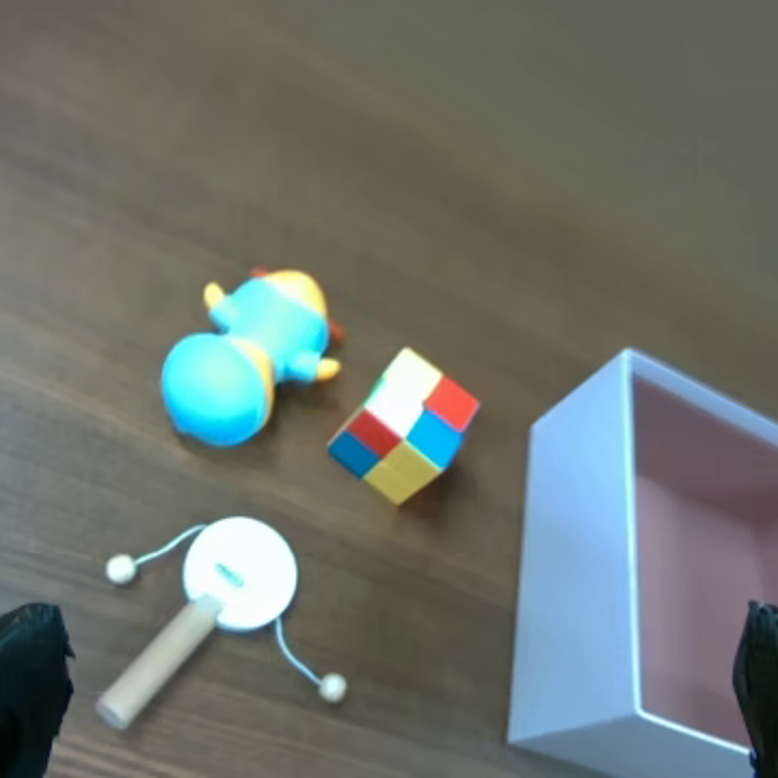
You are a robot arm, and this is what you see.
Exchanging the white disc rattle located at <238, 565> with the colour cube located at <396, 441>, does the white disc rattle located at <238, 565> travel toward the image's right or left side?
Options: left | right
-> right
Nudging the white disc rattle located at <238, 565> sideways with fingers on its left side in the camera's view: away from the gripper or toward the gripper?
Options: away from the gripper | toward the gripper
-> toward the gripper
